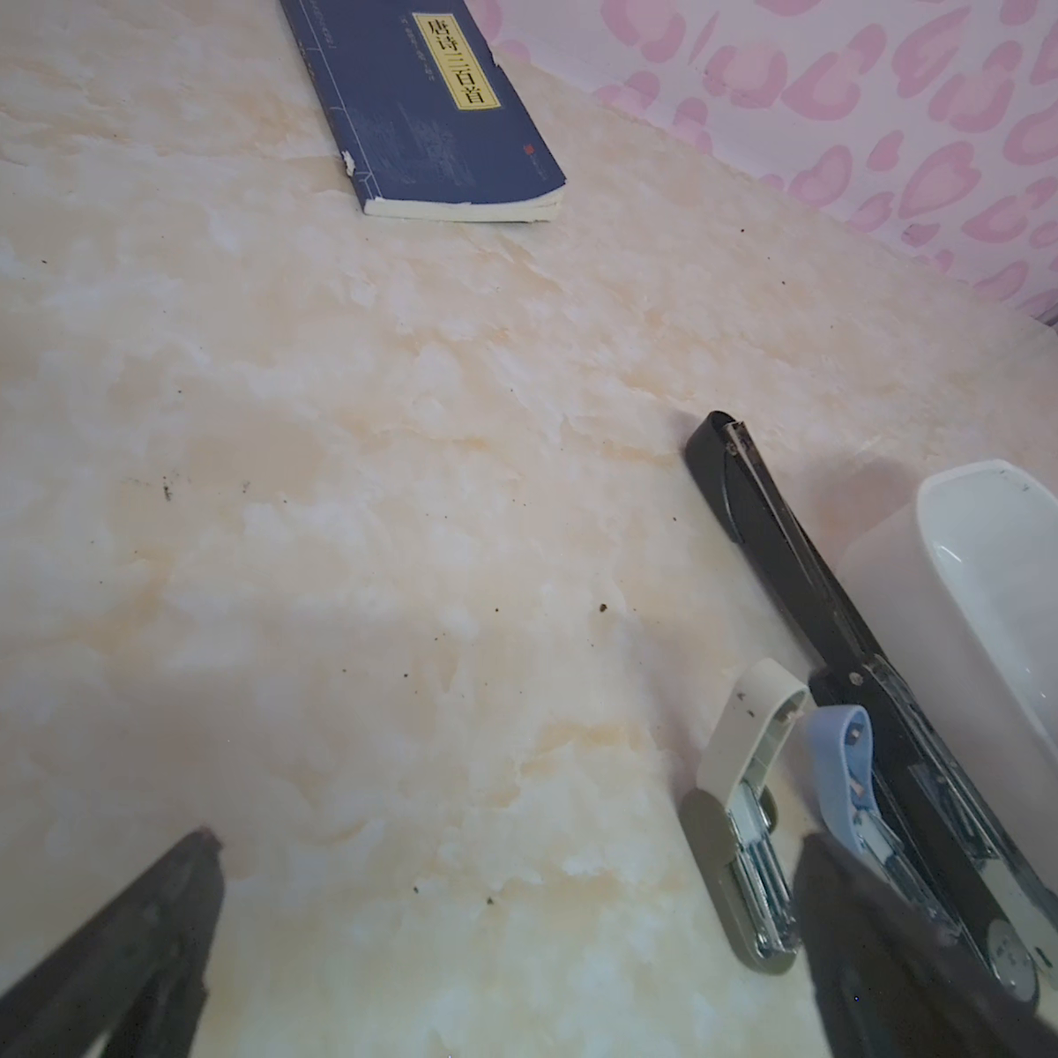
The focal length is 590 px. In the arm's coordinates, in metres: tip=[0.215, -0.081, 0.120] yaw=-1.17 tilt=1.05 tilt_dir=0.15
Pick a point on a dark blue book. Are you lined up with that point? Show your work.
Dark blue book: at (444, 152)
Going straight down, the gripper lands at: (350, 888)
Offset right in the image ≈ 0.011 m
Offset up in the image ≈ 0.359 m
Image right, in the arm's axes = (cos(yaw), sin(yaw)) = (cos(-1.17), sin(-1.17)) = (0.390, -0.921)
Image up, in the arm's axes = (-sin(yaw), cos(yaw)) = (0.921, 0.390)
Move = offset right · image right + offset up · image up = 0.011 · (0.390, -0.921) + 0.359 · (0.921, 0.390) = (0.335, 0.130) m
New position = tip + move = (0.215, -0.081) + (0.335, 0.130) = (0.550, 0.049) m
Distance to move = √(0.335² + 0.130²) = 0.359 m
Lined up (within 0.02 m)? 0.359 ≥ 0.02, so no
